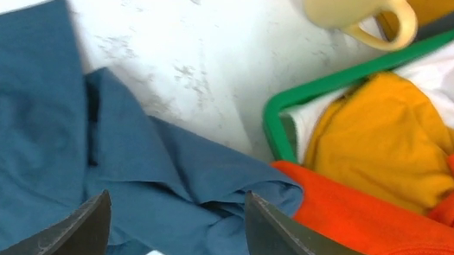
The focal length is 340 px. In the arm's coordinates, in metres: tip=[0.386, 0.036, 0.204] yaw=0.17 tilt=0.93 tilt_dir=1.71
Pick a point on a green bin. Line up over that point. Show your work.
Green bin: pixel (321, 89)
Spot straight below the gripper: (170, 190)
Gap right in the image ≈ 0.130 m
Gap up in the image ≈ 0.085 m
Image right, in the arm's axes = (cos(yaw), sin(yaw)) = (cos(0.17), sin(0.17)) = (0.986, 0.169)
Image up, in the arm's axes = (-sin(yaw), cos(yaw)) = (-0.169, 0.986)
Move = gap right × image right + gap up × image up = 0.130 × (0.986, 0.169) + 0.085 × (-0.169, 0.986) = (0.114, 0.106) m
New position = tip + move = (0.386, 0.036) + (0.114, 0.106) = (0.500, 0.142) m
Length of the move = √(0.114² + 0.106²) = 0.156 m
Lined up already (within 0.02 m)? 0.156 ≥ 0.02, so no
